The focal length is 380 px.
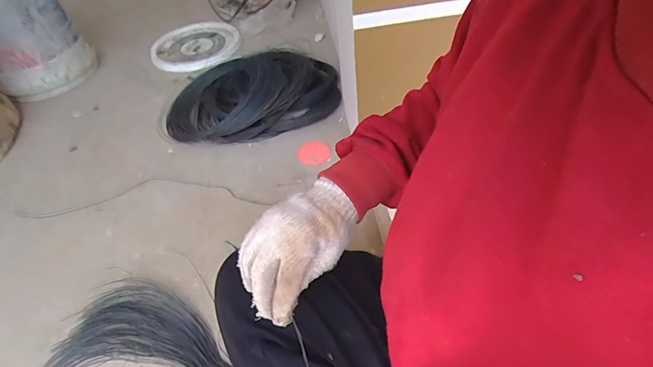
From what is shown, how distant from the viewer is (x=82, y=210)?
80.0cm

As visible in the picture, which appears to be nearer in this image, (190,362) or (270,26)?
(190,362)

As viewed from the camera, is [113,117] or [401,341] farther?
[113,117]

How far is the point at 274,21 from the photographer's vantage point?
1358 millimetres

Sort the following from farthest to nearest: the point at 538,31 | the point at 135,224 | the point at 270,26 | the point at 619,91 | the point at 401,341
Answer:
1. the point at 270,26
2. the point at 135,224
3. the point at 401,341
4. the point at 538,31
5. the point at 619,91

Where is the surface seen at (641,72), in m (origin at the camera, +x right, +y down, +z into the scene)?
(0.112, -0.039, 0.137)

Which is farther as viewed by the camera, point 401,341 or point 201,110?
point 201,110

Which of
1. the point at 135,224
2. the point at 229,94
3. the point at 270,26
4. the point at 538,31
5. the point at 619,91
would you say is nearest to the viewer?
the point at 619,91

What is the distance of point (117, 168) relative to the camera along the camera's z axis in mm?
931

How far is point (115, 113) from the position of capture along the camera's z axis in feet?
3.412

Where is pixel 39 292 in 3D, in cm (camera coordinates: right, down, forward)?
(-51.8, 19.7, 69.6)

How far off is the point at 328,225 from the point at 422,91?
0.183 metres

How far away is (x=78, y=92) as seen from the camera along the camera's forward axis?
1.023 m

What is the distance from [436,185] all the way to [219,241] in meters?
0.604

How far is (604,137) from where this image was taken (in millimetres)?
142

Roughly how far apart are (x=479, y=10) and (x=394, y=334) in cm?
24.3

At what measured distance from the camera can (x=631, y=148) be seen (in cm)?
13.4

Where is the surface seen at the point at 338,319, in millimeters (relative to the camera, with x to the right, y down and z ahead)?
(14, 159, 449)

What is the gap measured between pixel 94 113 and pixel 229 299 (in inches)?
31.62

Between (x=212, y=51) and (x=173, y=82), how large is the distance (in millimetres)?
184

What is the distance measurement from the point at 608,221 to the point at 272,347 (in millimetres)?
369

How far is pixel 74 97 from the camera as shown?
101.8 cm

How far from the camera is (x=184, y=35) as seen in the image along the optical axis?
1247mm
